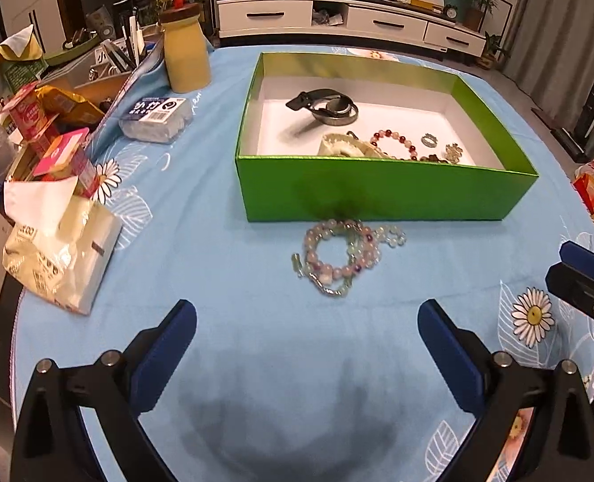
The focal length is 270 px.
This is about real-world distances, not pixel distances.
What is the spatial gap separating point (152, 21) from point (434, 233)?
205.4cm

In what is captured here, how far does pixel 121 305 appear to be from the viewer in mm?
185

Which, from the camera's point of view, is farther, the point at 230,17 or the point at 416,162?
the point at 230,17

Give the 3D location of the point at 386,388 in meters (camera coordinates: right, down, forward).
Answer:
(0.060, 0.103, 0.163)

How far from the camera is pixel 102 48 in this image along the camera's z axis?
0.862 feet

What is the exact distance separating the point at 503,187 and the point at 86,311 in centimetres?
37.8

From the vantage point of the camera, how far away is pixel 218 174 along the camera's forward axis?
25.7 centimetres

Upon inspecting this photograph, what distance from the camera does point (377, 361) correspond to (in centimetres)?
17.3

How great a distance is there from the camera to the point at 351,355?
17.6cm

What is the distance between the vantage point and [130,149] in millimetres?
276

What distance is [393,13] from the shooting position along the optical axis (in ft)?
4.13

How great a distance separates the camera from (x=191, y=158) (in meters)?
0.27

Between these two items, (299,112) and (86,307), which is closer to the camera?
(86,307)

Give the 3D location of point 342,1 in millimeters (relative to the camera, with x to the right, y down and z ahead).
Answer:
(274, -1496, 1209)

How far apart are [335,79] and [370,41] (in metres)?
1.74

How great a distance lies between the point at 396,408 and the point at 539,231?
0.27m

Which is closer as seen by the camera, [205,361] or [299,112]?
[205,361]

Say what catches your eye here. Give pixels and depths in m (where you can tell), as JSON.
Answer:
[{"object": "yellow bottle", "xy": [184, 53], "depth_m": 0.300}, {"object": "blue floral tablecloth", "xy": [226, 368], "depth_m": 0.168}, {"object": "black watch", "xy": [324, 104]}, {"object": "green box", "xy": [386, 191], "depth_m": 0.198}, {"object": "pale bead bracelets", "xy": [344, 255]}]
